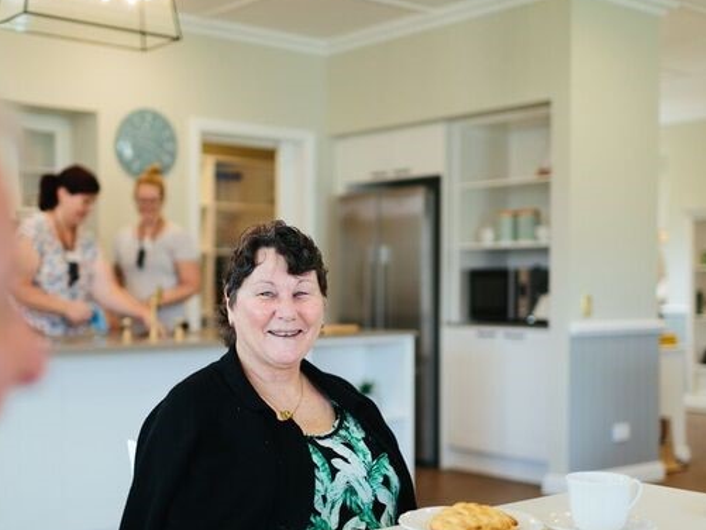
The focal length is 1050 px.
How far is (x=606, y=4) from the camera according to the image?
5879 mm

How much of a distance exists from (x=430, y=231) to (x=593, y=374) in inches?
52.7

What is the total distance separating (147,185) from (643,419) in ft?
10.3

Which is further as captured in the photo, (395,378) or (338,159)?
(338,159)

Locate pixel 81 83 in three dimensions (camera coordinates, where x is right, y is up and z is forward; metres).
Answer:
(-1.56, 1.04, 5.99)

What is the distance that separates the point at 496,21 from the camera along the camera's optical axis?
607 centimetres

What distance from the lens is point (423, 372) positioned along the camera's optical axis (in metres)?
6.54

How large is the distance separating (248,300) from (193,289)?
332 centimetres

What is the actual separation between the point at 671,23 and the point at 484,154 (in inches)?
54.1

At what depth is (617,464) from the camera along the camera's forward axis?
6.02m

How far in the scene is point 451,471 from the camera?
6.36m

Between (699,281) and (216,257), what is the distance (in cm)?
504

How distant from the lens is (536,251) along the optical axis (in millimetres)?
6533

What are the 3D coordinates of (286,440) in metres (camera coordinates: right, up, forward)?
(-0.12, -0.32, 1.89)

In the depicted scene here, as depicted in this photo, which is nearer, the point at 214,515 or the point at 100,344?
the point at 214,515

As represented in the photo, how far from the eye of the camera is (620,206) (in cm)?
602

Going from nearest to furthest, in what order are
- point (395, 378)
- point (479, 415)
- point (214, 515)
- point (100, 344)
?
point (214, 515)
point (100, 344)
point (395, 378)
point (479, 415)

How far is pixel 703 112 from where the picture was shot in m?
9.80

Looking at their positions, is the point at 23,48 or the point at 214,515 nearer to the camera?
the point at 214,515

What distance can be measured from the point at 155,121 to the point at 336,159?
4.61 feet

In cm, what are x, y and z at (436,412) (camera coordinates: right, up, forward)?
(51, -91, 652)

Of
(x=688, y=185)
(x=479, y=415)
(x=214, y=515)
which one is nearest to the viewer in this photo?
(x=214, y=515)

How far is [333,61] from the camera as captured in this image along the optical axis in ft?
23.4
